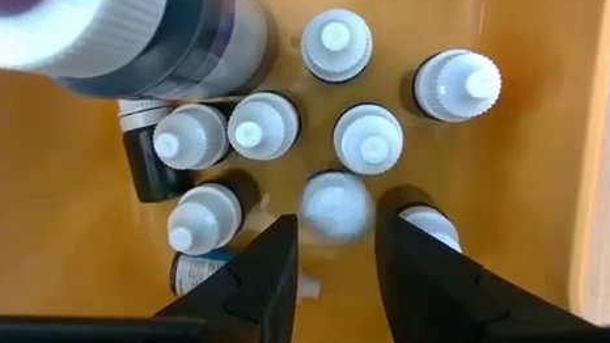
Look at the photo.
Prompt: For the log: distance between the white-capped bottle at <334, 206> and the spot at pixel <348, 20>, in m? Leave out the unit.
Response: 0.047

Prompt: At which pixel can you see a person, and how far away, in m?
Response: Not in the image.

